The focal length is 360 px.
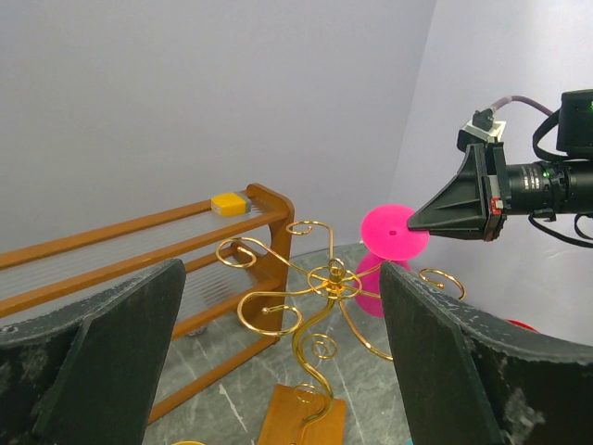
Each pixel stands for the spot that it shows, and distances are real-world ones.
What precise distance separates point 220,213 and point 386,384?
42.8cm

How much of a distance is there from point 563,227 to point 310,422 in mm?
630

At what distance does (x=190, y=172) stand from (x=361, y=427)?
1.857ft

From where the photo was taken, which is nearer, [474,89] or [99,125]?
[99,125]

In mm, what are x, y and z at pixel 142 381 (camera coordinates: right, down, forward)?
(-48, 49, 113)

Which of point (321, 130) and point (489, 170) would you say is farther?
point (321, 130)

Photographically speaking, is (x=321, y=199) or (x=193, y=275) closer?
(x=193, y=275)

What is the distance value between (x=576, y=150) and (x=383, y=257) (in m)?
0.22

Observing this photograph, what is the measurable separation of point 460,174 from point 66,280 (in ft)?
1.44

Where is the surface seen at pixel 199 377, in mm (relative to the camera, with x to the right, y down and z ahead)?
(-166, 264, 624)

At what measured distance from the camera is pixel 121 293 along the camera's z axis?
10.6 cm

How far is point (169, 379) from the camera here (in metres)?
0.61

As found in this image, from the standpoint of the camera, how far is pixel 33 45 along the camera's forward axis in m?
0.53

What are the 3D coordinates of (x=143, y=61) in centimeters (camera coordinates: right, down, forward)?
(-26.1, -27.9, 61.5)

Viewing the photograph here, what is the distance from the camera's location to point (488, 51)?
79.0 centimetres

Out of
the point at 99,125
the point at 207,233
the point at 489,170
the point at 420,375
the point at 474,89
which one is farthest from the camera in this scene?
the point at 474,89

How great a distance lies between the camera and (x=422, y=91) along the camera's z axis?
942 millimetres

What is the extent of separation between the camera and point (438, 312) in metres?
0.10

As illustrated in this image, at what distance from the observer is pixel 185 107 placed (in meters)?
0.69

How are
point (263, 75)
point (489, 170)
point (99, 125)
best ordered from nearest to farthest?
point (489, 170) → point (99, 125) → point (263, 75)

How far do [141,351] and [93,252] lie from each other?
37.9 centimetres

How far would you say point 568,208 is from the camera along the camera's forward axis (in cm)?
36.8

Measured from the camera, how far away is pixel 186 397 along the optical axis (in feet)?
1.90
